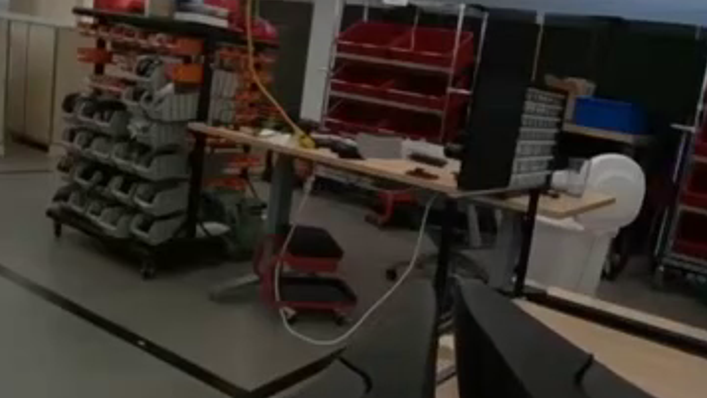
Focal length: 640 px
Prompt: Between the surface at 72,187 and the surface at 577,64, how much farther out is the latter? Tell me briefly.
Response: 0.69 metres farther.

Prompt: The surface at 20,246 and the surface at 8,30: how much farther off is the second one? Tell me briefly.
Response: 1.22 metres farther.

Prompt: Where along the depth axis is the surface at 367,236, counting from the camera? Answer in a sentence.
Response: Its depth is about 3.83 metres.

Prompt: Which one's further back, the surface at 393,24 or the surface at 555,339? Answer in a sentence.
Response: It would be the surface at 393,24.

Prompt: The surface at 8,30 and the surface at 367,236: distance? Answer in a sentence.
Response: My estimate is 2.67 metres.

